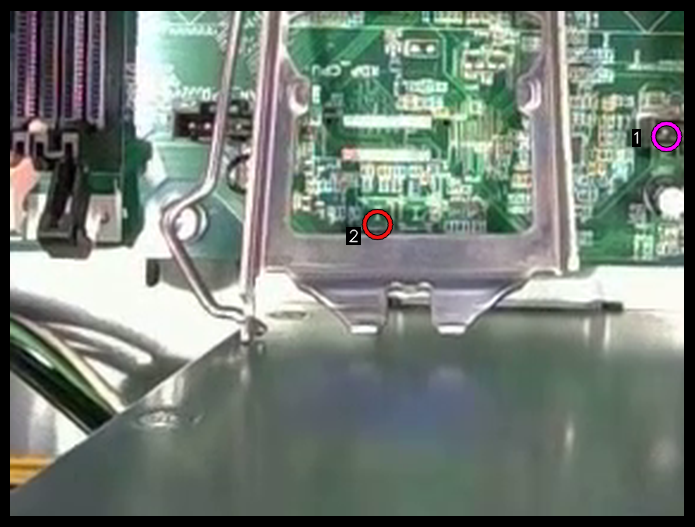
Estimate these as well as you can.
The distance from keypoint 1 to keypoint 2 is 5 centimeters.
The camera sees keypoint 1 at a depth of 15 centimeters.
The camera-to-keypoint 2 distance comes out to 16 centimeters.
